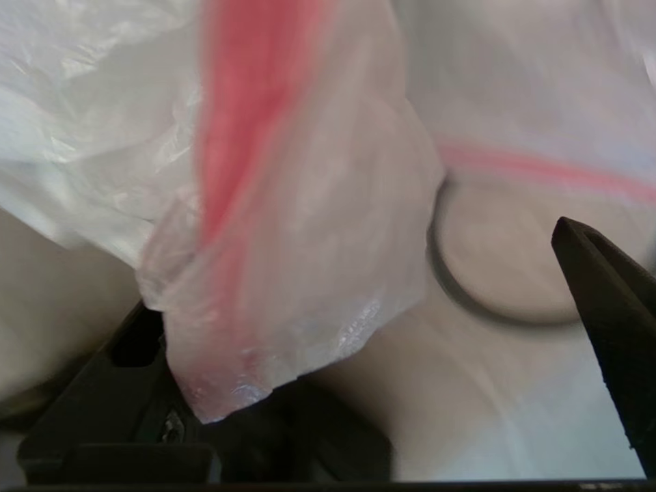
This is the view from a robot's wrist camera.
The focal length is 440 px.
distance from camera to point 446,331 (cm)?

52.1 centimeters

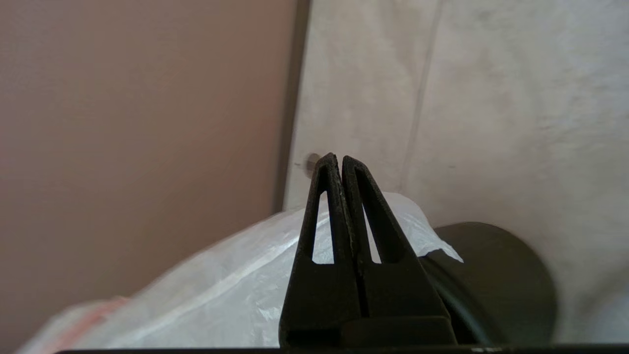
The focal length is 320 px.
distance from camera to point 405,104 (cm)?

51.4 centimeters

